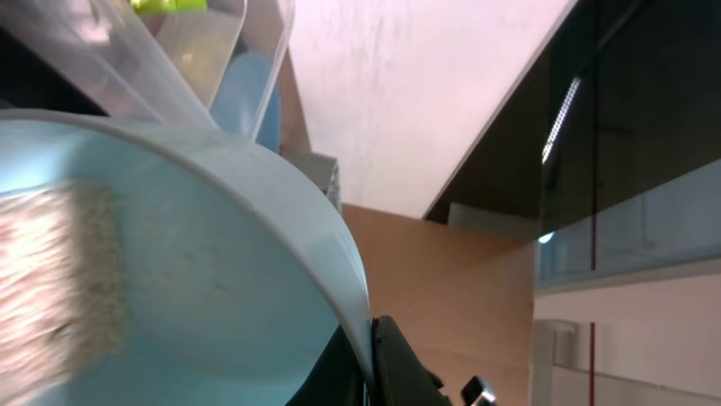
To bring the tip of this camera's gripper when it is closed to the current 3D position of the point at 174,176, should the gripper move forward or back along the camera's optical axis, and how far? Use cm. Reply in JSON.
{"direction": "forward", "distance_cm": 1.9}

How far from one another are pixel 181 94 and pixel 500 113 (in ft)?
1.894

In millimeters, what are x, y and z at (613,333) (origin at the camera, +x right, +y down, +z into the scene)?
(1042, 538, 1510)

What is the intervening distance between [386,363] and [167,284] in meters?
0.103

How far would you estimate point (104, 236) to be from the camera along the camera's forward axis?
12.2 centimetres

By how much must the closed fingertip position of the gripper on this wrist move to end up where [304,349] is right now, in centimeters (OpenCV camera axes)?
(-2.0, 1.9, 3.7)

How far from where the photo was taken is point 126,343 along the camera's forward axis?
5.29 inches

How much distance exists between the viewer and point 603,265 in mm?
1577

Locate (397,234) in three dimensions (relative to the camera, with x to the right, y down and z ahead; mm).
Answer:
(117, 104, 1275)

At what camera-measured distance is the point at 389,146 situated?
82.0 cm

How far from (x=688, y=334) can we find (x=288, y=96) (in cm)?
150.9

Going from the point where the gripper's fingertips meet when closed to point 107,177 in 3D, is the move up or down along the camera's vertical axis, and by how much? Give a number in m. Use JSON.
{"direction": "up", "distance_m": 0.042}

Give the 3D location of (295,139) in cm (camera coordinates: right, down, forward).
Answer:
(-13.8, -13.2, 74.6)

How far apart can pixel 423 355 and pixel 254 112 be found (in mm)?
1087

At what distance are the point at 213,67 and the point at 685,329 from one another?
1646 mm

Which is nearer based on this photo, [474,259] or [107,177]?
[107,177]

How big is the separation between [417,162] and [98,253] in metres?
0.791

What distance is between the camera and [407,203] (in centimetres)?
116.3

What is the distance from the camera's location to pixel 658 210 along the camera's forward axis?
1351 mm

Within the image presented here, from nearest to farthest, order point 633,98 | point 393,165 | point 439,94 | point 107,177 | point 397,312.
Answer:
1. point 107,177
2. point 439,94
3. point 393,165
4. point 397,312
5. point 633,98

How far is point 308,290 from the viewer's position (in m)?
0.124

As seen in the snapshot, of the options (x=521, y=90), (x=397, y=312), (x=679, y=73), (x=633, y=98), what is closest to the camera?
(x=521, y=90)

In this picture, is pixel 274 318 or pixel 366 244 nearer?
pixel 274 318

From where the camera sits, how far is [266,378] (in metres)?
0.142

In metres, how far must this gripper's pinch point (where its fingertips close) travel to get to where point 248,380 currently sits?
0.074

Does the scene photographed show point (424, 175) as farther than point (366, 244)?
No

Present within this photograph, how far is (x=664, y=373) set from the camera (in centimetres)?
130.0
